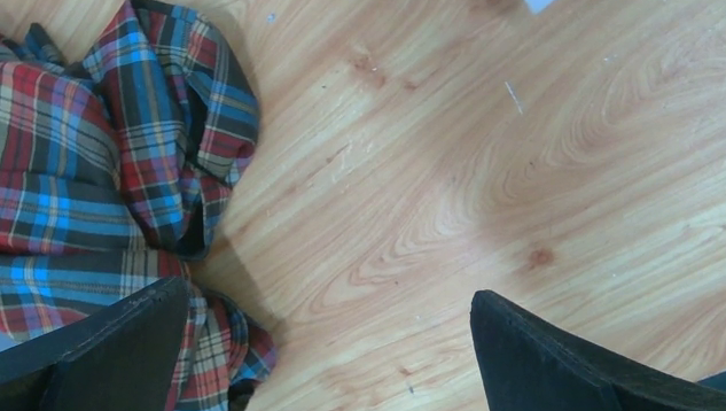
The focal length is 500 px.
camera to point (482, 193) distance pls Answer: 33.4 cm
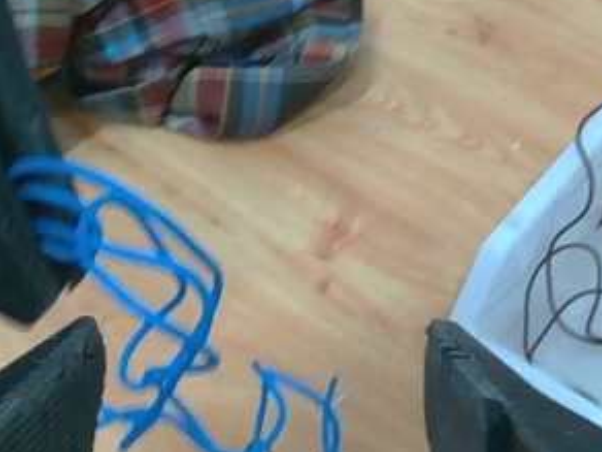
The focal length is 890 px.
camera to point (128, 95) distance pls Answer: 52.7 cm
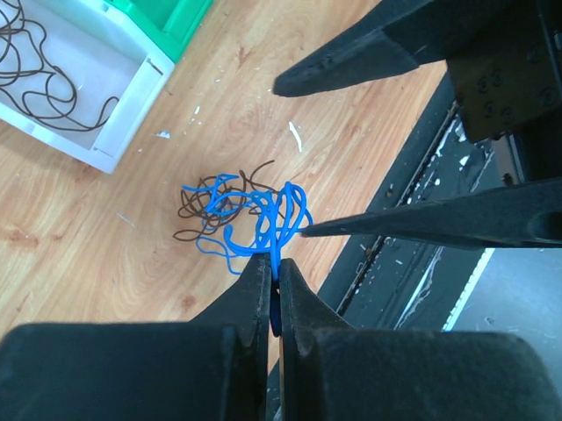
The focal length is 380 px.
camera to point (480, 63) distance pls Answer: 14.6 cm
